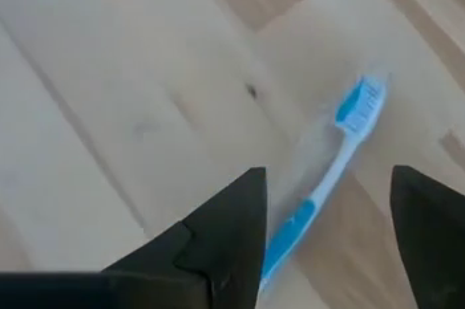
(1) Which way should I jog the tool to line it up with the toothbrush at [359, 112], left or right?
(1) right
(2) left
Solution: 1
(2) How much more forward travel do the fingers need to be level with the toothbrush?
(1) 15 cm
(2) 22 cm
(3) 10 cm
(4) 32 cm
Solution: 3
